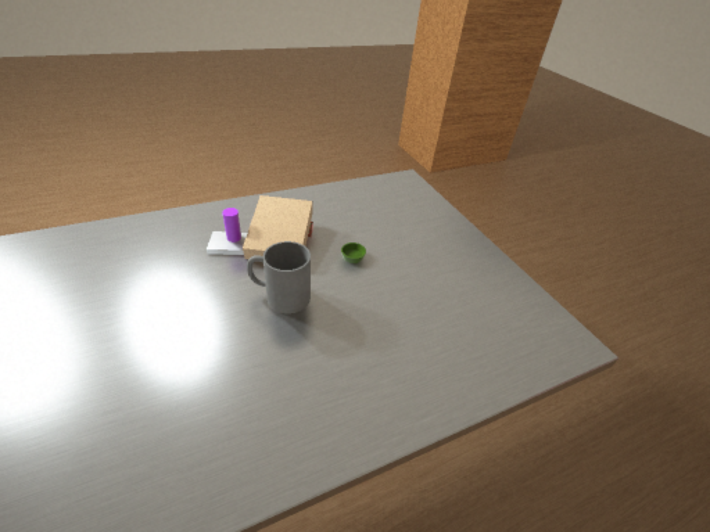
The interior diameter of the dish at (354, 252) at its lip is 0.048 m.
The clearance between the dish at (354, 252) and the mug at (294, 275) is 0.111 m.
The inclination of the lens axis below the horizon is 41°.
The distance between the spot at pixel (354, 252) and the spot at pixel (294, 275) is 0.224 m.
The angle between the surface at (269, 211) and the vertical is 78°.
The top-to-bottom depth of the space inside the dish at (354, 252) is 0.014 m.
